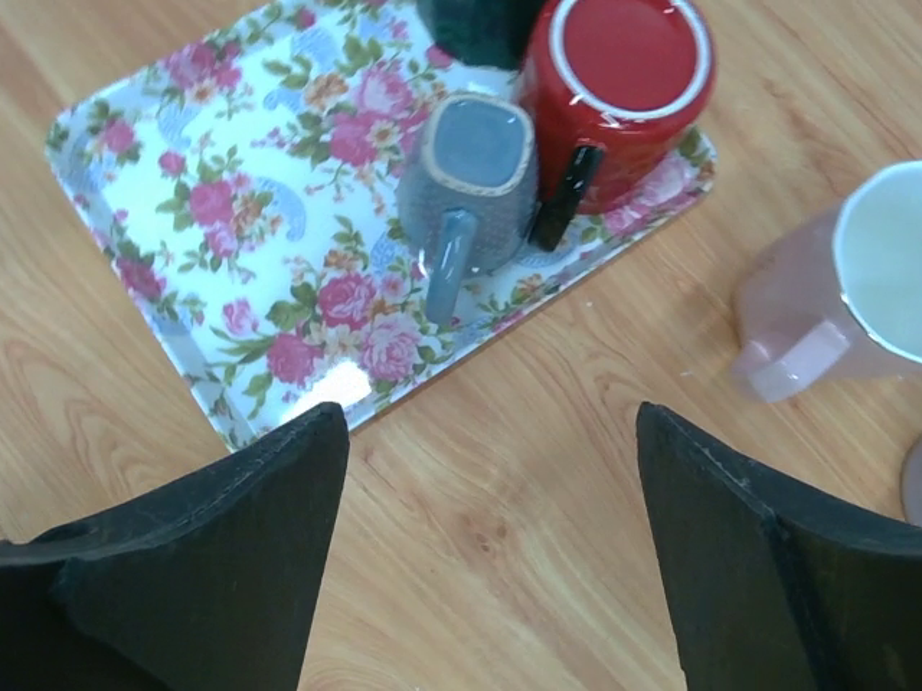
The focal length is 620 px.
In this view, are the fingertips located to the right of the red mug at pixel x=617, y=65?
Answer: No.
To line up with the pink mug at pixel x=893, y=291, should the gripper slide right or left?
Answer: Right.
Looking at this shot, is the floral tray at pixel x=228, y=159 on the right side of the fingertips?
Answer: No.
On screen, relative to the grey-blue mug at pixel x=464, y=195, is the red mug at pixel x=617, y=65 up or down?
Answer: Up.
